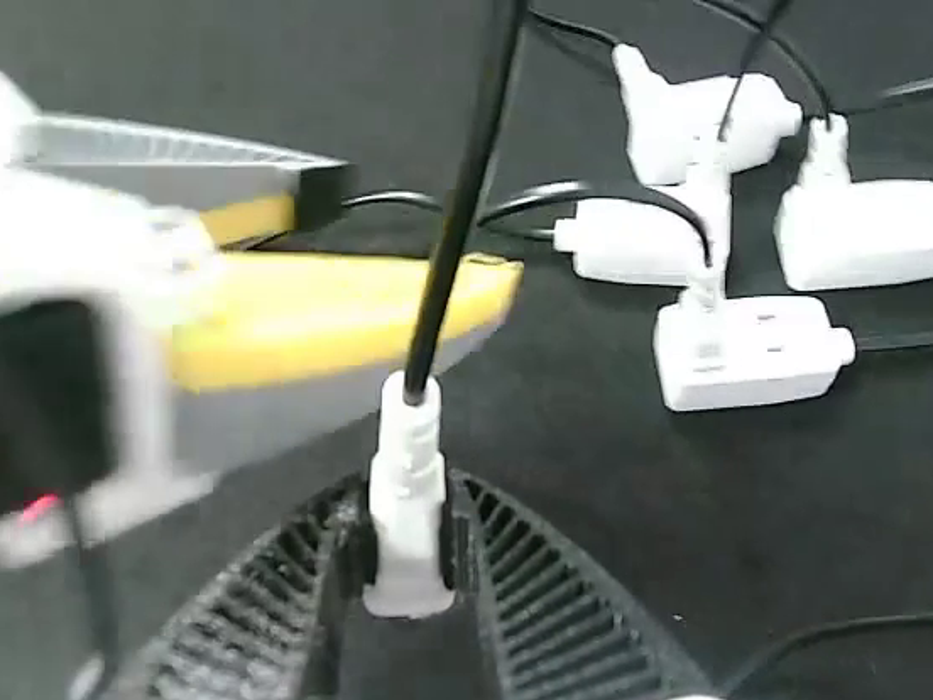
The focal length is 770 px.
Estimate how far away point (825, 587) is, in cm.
20.9
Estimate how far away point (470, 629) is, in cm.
21.8
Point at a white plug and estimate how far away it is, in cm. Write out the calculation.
Pixel: (844, 232)
Opposite edges: (793, 186), (928, 278)
Size in the image = √((928 − 793)² + (278 − 186)²) = 163 px
Physical size ≈ 5.3 cm
Distance from the camera = focal length × physical size / size in the image = 770 × 5.3 / 163 = 25.0 cm
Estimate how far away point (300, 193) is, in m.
0.159
